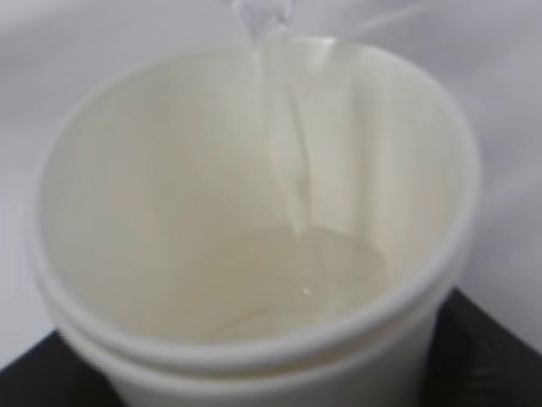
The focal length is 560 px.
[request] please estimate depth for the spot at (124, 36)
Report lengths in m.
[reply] 0.361 m
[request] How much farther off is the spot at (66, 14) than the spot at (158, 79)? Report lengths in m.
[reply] 0.291 m
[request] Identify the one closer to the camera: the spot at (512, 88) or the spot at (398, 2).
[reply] The spot at (512, 88)
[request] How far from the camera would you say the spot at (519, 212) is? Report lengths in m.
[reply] 0.212 m
